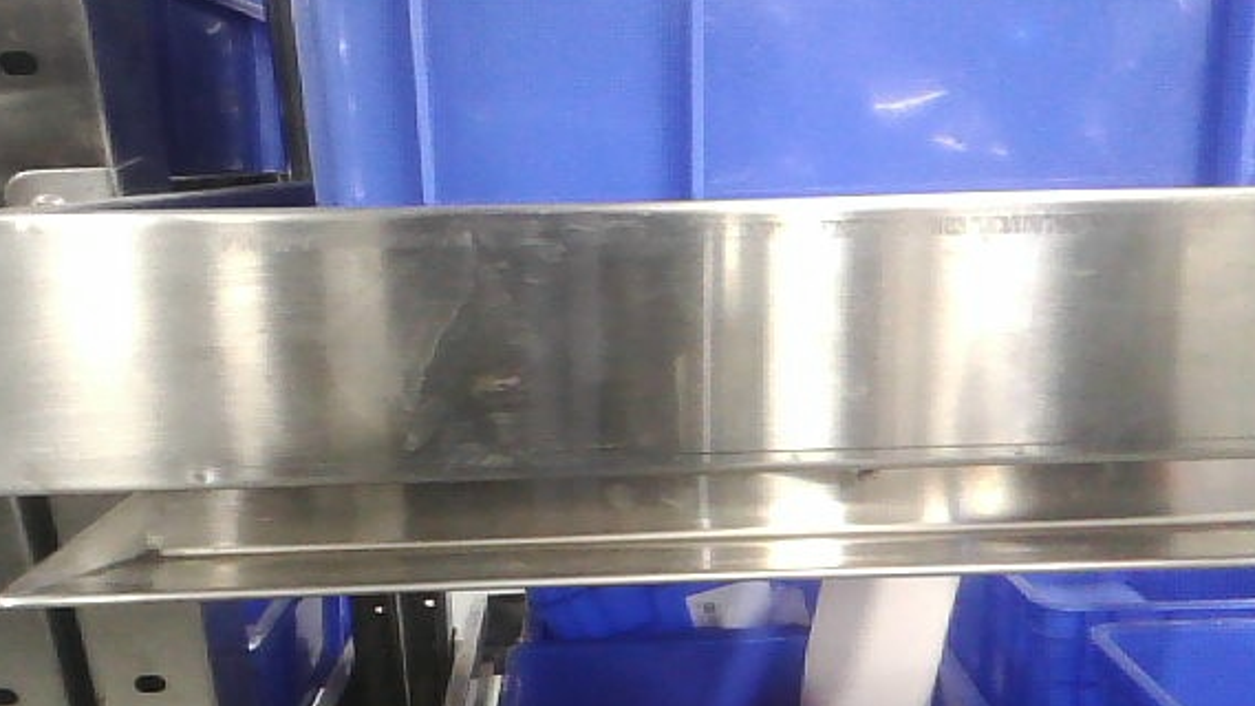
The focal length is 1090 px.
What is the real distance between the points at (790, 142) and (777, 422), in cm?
7.1
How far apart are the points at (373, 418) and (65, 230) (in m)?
0.085
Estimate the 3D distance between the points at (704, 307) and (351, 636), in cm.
105.8
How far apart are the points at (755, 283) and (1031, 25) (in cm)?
9.5
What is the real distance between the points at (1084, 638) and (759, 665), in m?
0.311
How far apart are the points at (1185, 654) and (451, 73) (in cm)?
88.2
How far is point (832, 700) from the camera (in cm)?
87.8
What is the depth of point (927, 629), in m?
0.843
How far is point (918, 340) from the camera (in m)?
0.274
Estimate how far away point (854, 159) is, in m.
0.276
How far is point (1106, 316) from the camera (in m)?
0.275
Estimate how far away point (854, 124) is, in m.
0.275
